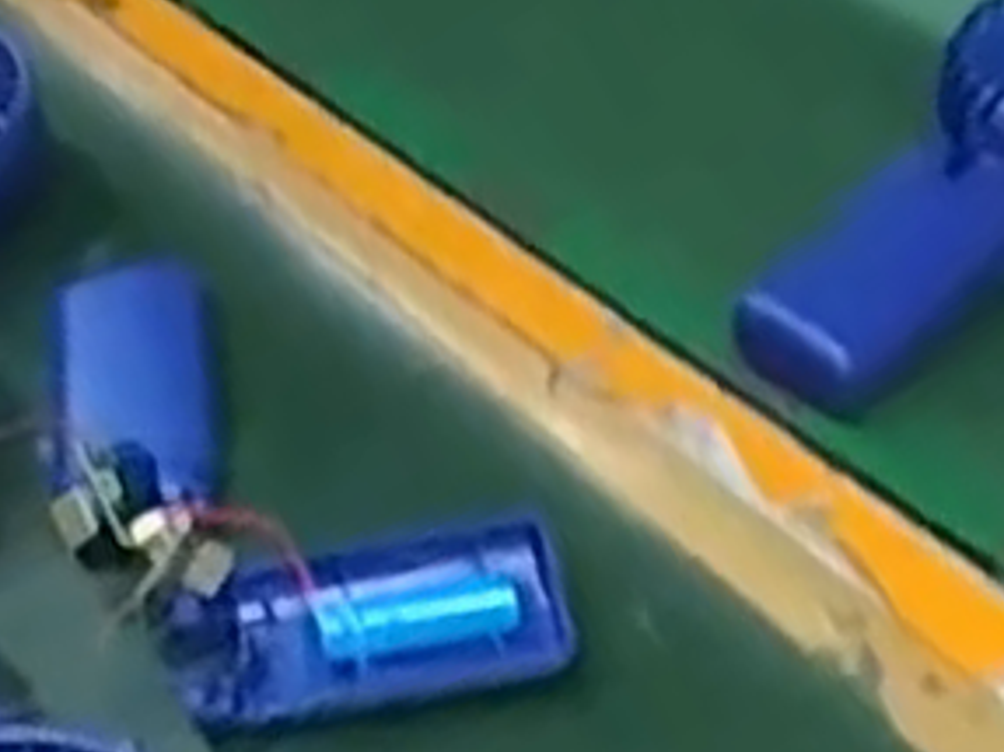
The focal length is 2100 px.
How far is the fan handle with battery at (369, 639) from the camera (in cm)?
50.8
